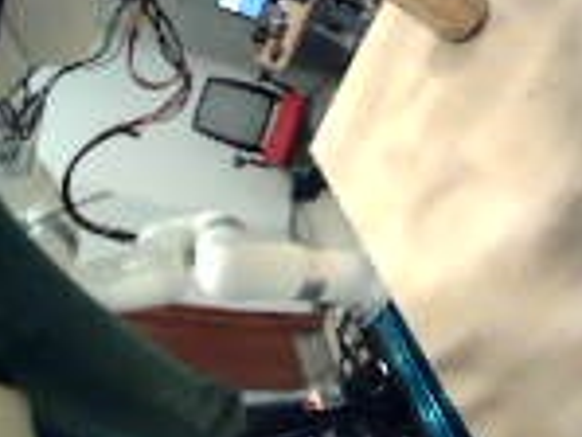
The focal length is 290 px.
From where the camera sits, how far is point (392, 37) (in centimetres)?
53.8

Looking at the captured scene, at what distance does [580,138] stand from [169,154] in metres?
2.333

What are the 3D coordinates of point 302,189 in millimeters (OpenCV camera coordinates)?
(89, -230, 2322)

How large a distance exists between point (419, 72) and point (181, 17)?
229.8cm

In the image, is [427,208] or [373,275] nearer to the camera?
[427,208]

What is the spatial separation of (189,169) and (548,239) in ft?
7.441

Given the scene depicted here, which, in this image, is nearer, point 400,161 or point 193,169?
point 400,161

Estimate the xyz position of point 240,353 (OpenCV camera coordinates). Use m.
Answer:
(-0.324, 0.822, 1.744)

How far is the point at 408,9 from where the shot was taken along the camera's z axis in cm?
33.8

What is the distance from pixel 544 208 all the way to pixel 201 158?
7.544 ft

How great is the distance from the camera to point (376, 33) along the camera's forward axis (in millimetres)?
596

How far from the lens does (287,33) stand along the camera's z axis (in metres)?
1.356

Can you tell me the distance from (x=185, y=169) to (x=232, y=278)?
1.961 metres

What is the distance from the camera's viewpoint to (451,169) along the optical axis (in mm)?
368

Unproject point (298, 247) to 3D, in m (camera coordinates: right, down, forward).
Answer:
(0.012, 0.049, 0.489)

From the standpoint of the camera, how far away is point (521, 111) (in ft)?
0.883

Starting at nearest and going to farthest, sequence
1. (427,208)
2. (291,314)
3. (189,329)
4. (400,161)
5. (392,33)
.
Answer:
(427,208) → (400,161) → (392,33) → (189,329) → (291,314)

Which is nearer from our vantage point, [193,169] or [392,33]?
[392,33]

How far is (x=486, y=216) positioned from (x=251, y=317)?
1.668m

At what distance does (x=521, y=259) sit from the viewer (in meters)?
0.259

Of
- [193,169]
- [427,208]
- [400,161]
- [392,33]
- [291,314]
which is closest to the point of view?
[427,208]

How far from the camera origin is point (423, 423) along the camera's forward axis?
1.305 feet

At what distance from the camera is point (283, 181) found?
102.21 inches
